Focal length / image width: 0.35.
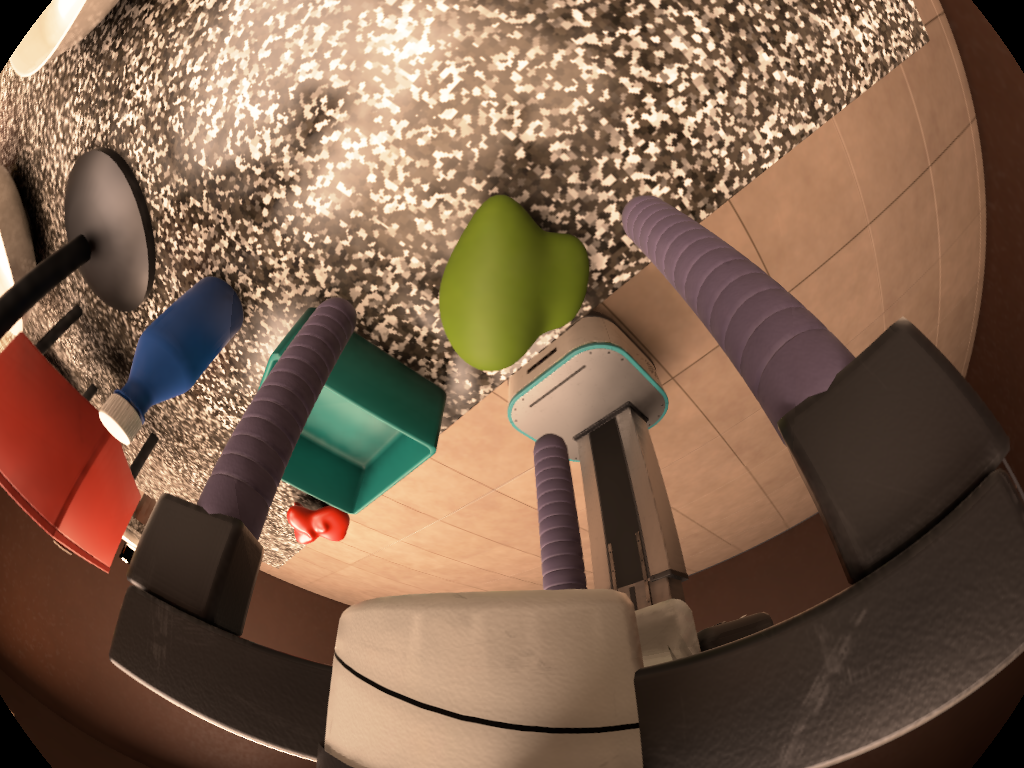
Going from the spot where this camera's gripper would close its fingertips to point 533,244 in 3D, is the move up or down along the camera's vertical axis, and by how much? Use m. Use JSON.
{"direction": "up", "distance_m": 0.050}

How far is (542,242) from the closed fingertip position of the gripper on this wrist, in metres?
0.069

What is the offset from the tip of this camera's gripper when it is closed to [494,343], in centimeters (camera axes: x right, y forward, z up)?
(-0.7, 3.8, 0.0)

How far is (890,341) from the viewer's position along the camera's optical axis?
0.027 m

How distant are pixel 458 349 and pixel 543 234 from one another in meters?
0.077

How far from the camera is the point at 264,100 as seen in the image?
0.431 feet

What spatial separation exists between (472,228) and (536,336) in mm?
66

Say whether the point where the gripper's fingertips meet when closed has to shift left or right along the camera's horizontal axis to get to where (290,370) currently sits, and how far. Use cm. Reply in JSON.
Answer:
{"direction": "left", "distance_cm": 6.1}

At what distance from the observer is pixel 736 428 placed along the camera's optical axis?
5.640 feet

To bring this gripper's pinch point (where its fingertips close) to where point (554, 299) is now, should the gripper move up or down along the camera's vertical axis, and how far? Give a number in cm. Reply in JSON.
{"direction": "up", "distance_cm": 2.5}

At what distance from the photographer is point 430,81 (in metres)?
0.139

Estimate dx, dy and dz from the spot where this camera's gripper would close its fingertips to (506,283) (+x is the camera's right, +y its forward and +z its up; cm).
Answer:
(-0.1, 2.8, 2.8)

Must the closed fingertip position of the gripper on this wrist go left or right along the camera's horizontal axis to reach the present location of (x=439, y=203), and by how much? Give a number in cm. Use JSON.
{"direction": "left", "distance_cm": 4.0}

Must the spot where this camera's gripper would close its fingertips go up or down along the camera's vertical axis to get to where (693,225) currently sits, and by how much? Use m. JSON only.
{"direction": "up", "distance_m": 0.017}

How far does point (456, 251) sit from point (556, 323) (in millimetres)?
67

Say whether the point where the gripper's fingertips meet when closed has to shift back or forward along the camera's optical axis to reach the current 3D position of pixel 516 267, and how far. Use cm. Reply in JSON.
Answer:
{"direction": "forward", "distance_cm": 2.8}

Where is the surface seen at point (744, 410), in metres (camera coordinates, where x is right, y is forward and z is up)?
(1.222, 1.624, -0.139)

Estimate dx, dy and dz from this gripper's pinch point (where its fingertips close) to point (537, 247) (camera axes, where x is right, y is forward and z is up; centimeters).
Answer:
(1.5, 3.5, 4.9)

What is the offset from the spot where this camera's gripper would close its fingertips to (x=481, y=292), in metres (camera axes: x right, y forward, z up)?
(-0.013, 0.028, 0.023)

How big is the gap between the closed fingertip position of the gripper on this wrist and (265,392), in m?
0.090
